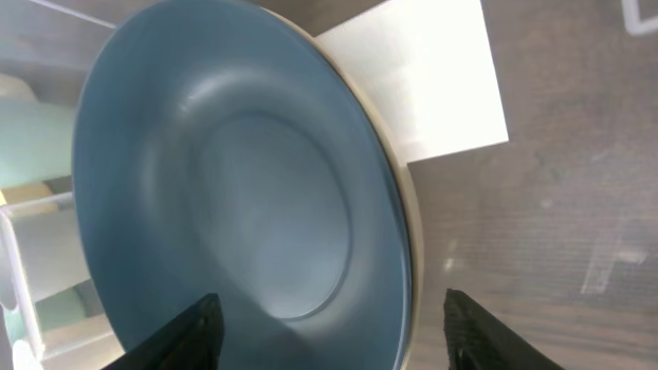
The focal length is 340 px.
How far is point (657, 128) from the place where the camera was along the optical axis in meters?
0.114

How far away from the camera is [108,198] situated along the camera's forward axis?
0.207 metres

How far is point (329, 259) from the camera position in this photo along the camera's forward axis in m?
0.177

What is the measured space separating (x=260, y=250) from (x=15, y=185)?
212mm

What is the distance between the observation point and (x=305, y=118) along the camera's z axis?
165 millimetres

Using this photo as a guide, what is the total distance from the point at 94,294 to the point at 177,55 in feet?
0.522

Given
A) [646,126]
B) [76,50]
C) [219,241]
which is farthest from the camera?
[76,50]

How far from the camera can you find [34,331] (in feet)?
0.637

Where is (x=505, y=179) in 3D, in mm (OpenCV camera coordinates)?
(71, -2, 140)

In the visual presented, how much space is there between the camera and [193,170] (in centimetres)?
21.2

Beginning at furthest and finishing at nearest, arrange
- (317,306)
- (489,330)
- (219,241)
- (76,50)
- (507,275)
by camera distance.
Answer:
1. (76,50)
2. (219,241)
3. (317,306)
4. (507,275)
5. (489,330)

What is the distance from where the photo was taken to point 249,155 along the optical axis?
19.4cm

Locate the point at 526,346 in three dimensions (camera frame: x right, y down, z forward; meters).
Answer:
(0.037, 0.030, 0.064)

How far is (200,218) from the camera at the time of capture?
21.7 cm

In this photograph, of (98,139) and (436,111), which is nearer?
(436,111)

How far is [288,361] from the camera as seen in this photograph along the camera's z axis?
7.14 inches

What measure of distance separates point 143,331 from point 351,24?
212 mm

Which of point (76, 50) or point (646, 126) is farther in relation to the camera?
point (76, 50)

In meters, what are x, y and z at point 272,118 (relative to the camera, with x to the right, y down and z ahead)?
(-0.029, -0.034, 0.177)

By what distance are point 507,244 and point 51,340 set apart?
253 millimetres

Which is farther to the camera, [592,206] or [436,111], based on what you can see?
[436,111]

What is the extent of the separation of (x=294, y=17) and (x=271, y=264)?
13.7 cm

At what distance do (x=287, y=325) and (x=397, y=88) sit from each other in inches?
5.49
